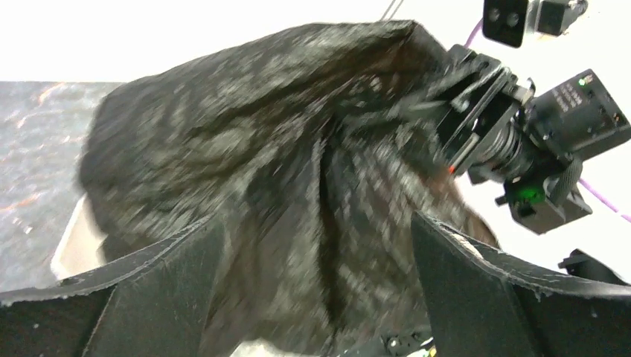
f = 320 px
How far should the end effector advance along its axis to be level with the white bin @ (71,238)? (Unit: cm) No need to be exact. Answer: 5
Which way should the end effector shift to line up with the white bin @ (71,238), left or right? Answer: left
